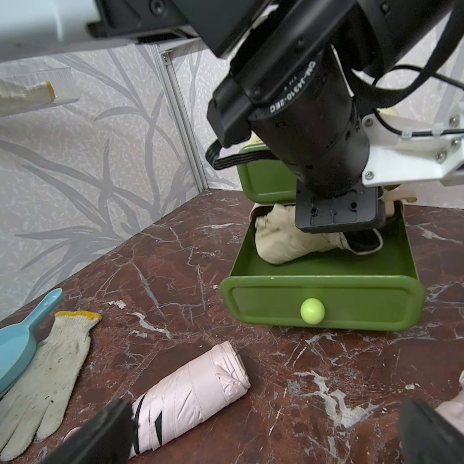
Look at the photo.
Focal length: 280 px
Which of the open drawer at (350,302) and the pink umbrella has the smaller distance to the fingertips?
open drawer
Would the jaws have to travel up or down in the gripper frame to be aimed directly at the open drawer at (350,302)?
down
